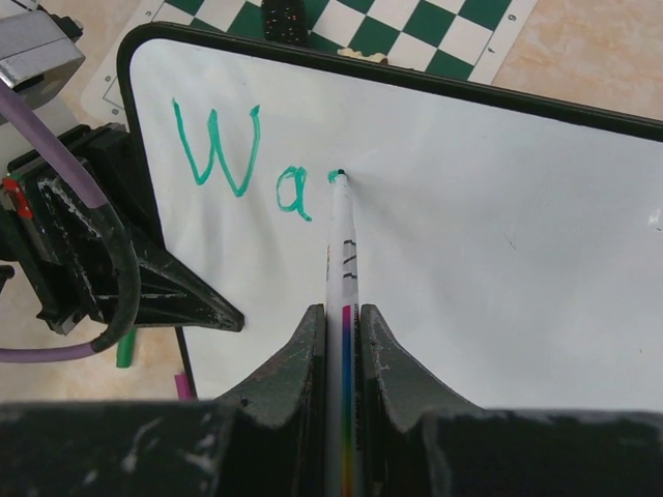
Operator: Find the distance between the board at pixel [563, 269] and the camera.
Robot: around 189 mm
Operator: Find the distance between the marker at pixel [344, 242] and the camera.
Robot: around 156 mm
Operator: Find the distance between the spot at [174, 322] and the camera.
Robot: around 264 mm
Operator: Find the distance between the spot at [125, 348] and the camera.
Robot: around 396 mm
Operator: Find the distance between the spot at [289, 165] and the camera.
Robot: around 193 mm
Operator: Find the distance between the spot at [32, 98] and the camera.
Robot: around 206 mm
